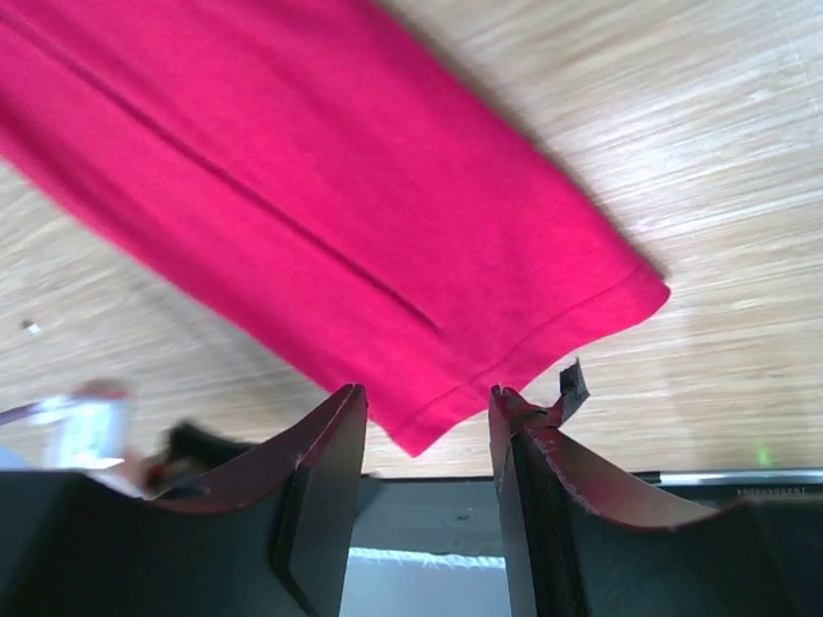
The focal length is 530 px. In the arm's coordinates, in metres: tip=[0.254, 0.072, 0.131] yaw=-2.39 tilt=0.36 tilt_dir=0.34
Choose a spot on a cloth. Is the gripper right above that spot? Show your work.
Cloth: at (278, 152)
Going straight down, the gripper lands at: (513, 204)
Error right in the image ≈ -0.111 m
Error up in the image ≈ 0.009 m
Image right, in the arm's axes = (cos(yaw), sin(yaw)) = (cos(-2.39), sin(-2.39)) = (-0.731, -0.683)
Image up, in the arm's axes = (-sin(yaw), cos(yaw)) = (0.683, -0.731)
Move = error right * image right + error up * image up = -0.111 * (-0.731, -0.683) + 0.009 * (0.683, -0.731) = (0.087, 0.069) m
New position = tip + move = (0.254, 0.072) + (0.087, 0.069) = (0.341, 0.141) m
Length of the move = sqrt(0.087^2 + 0.069^2) = 0.111 m
Lined up (within 0.02 m)? 0.111 >= 0.02, so no
